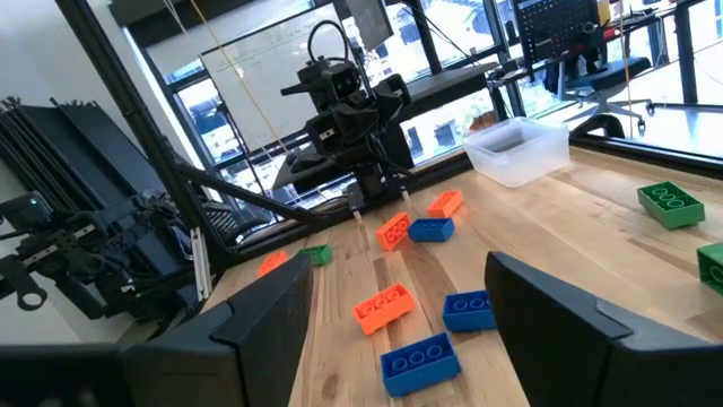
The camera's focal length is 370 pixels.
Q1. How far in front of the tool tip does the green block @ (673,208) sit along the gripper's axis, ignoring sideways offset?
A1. 24.7 cm

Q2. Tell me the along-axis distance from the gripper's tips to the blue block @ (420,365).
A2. 14.6 cm

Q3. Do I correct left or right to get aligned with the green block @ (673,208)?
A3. right

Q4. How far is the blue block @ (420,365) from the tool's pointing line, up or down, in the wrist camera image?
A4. down: 18.1 cm

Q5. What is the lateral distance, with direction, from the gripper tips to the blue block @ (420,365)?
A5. right: 3.3 cm

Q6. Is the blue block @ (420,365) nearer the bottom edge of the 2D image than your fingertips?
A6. yes

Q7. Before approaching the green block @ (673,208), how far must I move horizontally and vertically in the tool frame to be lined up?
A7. right: 29.8 cm / down: 7.7 cm

